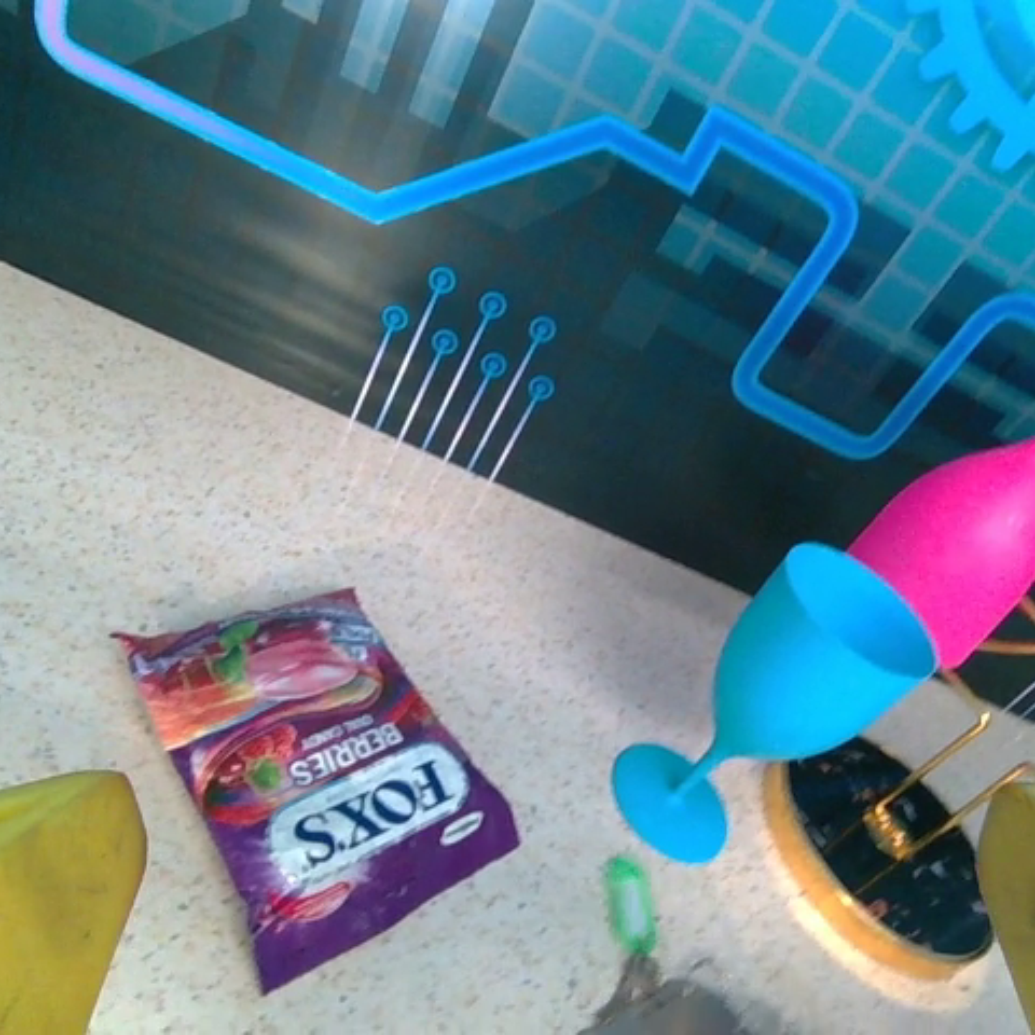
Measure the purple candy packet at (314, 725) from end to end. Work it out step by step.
Physical span ≈ 15.3 cm
Opposite edges: (267, 611), (396, 924)
Apparent span = √((396 - 267)² + (924 - 611)²) = 339 px
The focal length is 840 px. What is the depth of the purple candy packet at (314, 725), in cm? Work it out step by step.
Distance from the camera = focal length × physical span / apparent span = 840 × 15.3 / 339 = 37.9 cm
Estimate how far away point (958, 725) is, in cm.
68.4
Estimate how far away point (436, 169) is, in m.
0.516
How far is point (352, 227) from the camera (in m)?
0.538
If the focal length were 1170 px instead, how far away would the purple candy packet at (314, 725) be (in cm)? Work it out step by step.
Distance from the camera = focal length × physical span / apparent span = 1170 × 15.3 / 339 = 52.8 cm
